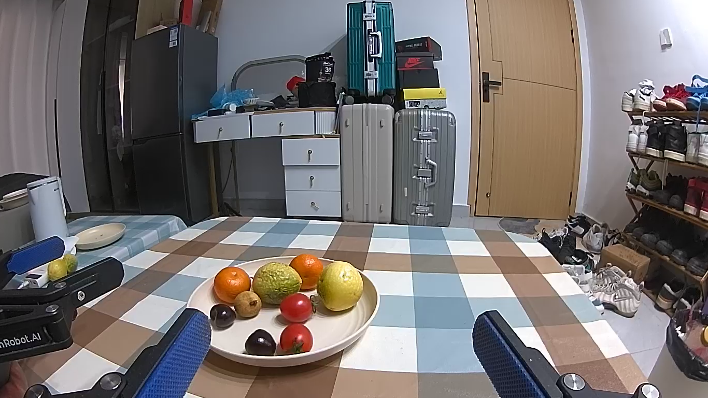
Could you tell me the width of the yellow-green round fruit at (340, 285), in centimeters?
4.8 cm
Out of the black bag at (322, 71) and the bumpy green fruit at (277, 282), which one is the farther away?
the black bag
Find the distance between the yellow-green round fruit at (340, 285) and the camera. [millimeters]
311 mm
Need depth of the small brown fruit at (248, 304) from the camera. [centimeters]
30.4 cm
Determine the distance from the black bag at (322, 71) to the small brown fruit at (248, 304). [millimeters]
1715 mm
